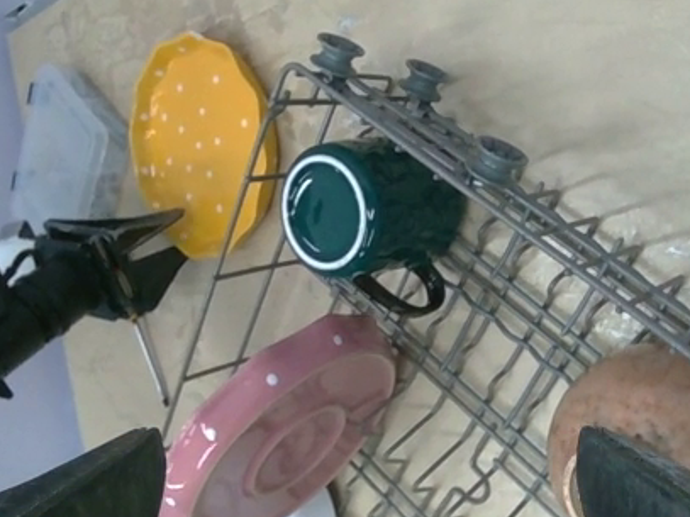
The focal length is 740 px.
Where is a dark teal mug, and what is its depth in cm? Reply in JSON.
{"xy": [375, 211], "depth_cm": 42.0}
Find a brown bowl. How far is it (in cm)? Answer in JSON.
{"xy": [645, 395], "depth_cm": 36.5}
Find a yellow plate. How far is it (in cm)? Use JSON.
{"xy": [200, 104], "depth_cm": 65.0}
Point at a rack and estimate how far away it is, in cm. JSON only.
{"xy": [450, 514], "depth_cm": 53.9}
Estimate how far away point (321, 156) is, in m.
0.436
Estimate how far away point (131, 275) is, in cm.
63.1
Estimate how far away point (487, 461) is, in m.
0.513
